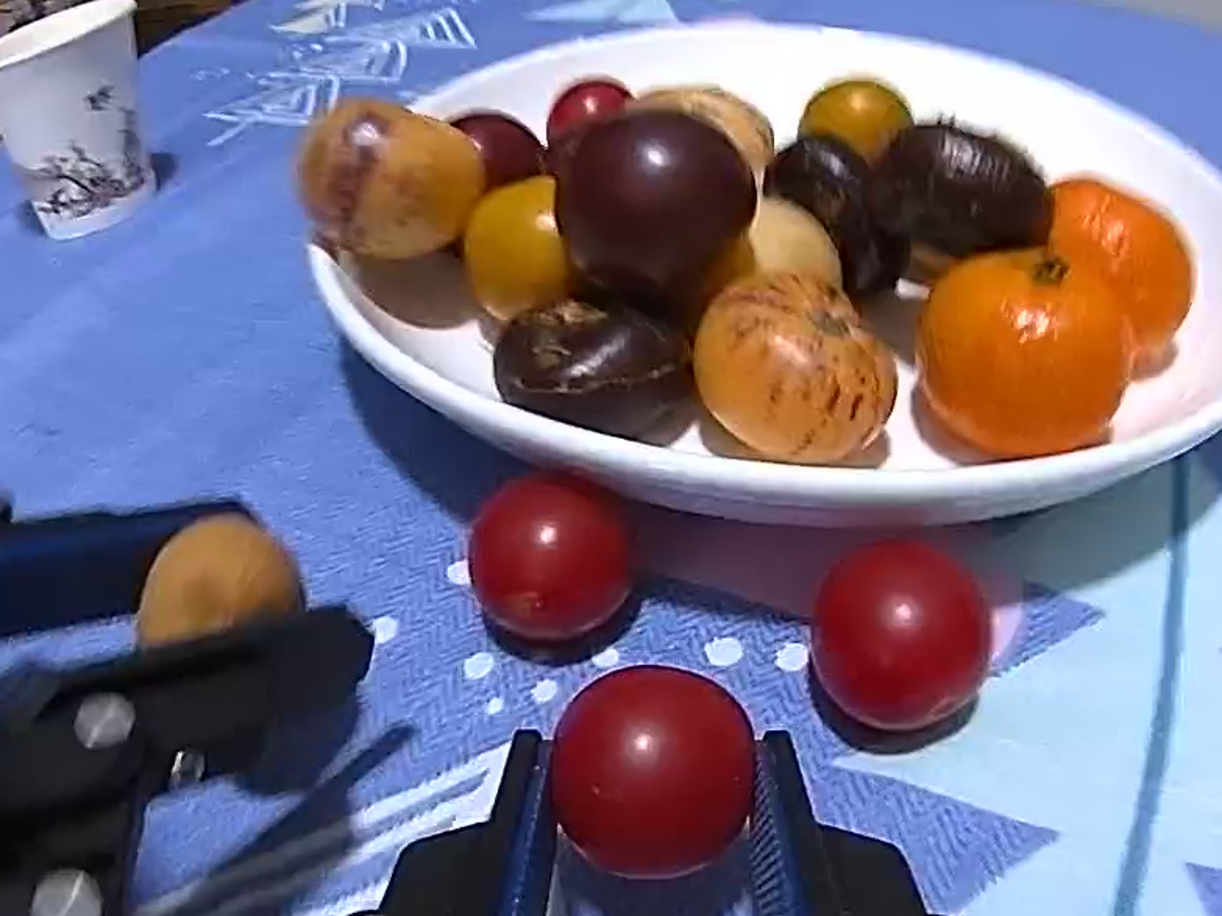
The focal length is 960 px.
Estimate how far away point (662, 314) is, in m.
0.189
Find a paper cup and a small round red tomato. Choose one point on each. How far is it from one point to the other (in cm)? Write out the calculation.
Paper cup: pixel (55, 83), depth: about 27.4 cm
Small round red tomato: pixel (653, 746), depth: about 11.2 cm
Offset across the image: about 28.7 cm
Depth offset = 27.4 - 11.2 = 16.2 cm
Distance = sqrt(offset across the image^2 + depth offset^2) = sqrt(28.7^2 + 16.2^2) = 33.0 cm
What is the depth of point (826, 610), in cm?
15.2
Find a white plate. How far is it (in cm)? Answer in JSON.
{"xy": [757, 492], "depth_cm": 15.0}
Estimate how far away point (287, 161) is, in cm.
34.7
